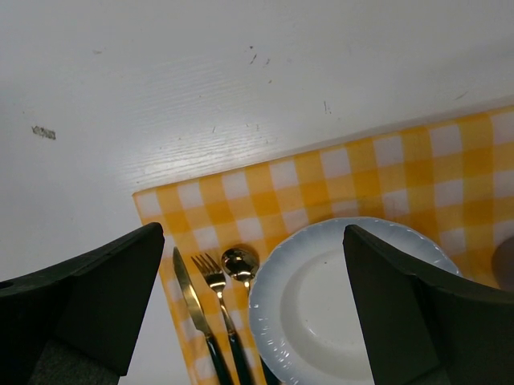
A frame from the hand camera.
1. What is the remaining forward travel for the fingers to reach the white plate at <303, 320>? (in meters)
The forward offset of the white plate at <303, 320> from the gripper's fingertips along the tool axis is 0.029 m.
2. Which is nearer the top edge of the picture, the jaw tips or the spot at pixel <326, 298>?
The jaw tips are nearer the top of the picture than the spot at pixel <326, 298>.
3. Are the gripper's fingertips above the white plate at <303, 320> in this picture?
Yep.
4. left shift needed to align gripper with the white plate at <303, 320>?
nope
